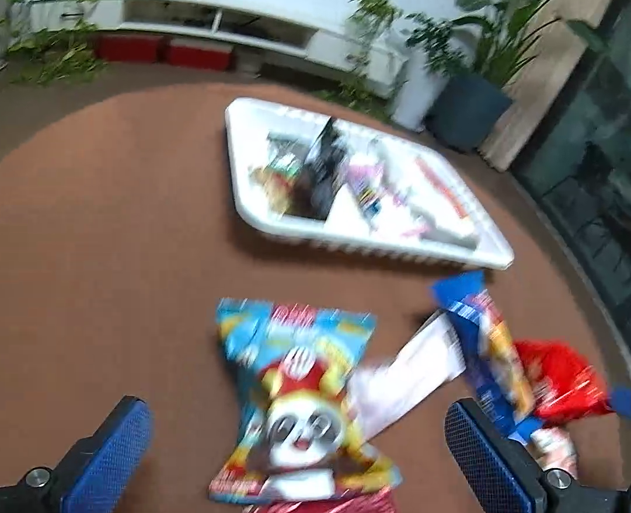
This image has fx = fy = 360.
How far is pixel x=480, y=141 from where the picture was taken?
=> About 2.146 m.
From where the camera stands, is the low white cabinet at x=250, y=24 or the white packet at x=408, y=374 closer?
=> The white packet.
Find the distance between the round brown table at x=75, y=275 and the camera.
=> About 0.192 m.
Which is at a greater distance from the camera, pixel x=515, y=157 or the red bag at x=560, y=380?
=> Pixel x=515, y=157.
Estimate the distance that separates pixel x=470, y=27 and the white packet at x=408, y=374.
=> About 2.436 m.
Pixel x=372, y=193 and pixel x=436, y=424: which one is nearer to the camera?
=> Pixel x=436, y=424.
